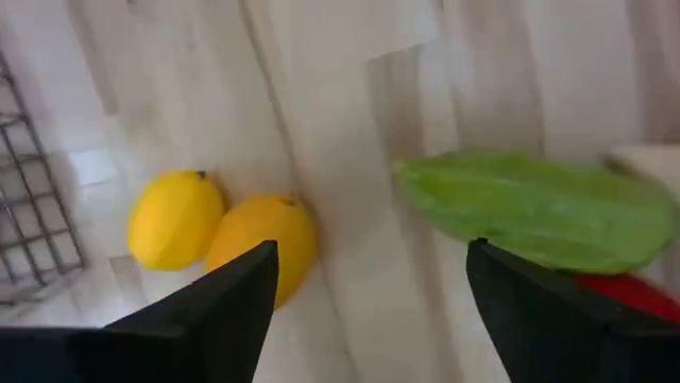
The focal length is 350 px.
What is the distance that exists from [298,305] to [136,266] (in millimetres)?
126

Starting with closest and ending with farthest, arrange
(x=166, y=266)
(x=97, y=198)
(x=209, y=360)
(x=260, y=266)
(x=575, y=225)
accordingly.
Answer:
(x=209, y=360), (x=260, y=266), (x=575, y=225), (x=166, y=266), (x=97, y=198)

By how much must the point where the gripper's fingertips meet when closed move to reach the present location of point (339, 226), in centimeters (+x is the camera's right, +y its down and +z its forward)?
(-1.2, 0.0, 10.6)

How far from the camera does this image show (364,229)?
21.3 cm

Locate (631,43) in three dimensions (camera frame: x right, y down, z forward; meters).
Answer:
(0.141, -0.074, 0.166)

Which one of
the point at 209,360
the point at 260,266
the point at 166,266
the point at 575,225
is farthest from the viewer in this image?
the point at 166,266

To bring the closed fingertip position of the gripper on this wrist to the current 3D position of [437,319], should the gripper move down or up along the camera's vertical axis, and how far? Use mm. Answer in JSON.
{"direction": "down", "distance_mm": 60}

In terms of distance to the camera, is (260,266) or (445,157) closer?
(260,266)

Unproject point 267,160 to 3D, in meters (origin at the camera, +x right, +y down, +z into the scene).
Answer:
(-0.047, -0.022, 0.215)

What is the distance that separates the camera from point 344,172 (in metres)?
0.21

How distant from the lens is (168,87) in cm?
21.8

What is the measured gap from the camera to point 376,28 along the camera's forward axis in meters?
0.19

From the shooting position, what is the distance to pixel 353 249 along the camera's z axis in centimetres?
21.7

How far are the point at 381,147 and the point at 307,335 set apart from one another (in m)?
0.14

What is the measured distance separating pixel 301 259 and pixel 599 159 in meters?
0.17

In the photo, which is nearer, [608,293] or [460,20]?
[608,293]

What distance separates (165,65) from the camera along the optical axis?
21.5 cm

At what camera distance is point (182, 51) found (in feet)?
0.69

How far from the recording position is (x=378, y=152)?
20.1 cm

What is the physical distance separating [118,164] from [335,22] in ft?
0.57

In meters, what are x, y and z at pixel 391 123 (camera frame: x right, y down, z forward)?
(0.028, -0.040, 0.196)

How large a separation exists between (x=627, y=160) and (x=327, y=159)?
154mm

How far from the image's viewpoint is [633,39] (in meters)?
0.17

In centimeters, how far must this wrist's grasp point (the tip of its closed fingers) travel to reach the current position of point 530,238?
8.5

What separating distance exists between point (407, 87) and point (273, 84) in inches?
3.09

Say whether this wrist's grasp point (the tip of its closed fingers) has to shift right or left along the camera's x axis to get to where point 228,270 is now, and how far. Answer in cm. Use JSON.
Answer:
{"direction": "left", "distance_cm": 3.7}

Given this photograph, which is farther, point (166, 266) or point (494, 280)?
point (166, 266)
